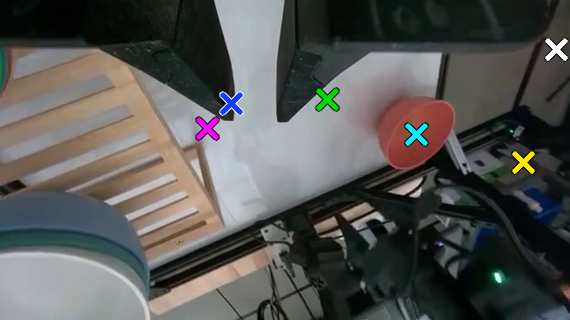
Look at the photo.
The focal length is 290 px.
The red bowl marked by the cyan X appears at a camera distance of 61.2 cm.
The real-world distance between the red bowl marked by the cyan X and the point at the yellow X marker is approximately 256.2 cm.
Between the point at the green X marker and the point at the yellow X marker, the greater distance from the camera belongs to the point at the yellow X marker.
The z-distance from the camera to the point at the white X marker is 203.6 cm.
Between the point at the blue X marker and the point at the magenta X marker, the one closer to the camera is the point at the blue X marker.
